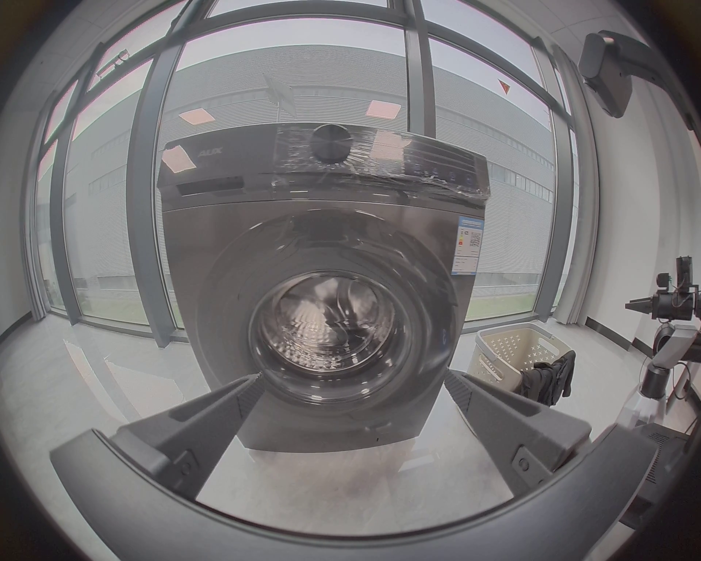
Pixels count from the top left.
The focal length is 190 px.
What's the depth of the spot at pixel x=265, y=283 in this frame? 11.4in
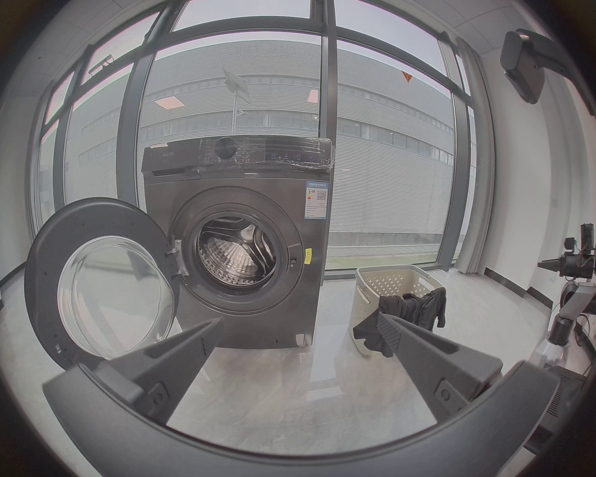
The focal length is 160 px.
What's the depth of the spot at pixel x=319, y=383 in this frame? 19.4in
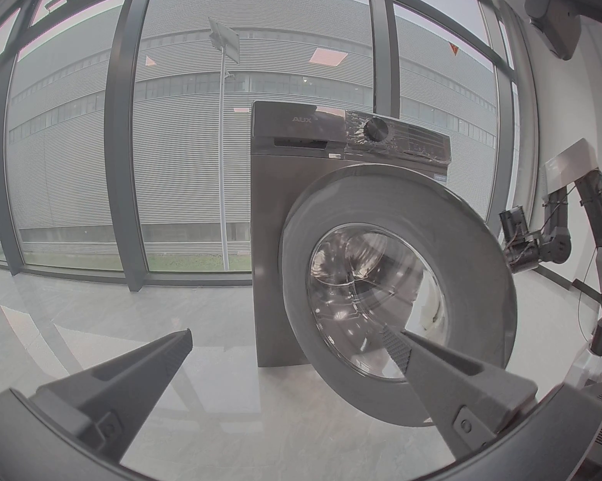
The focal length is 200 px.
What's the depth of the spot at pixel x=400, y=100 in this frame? 40.1in
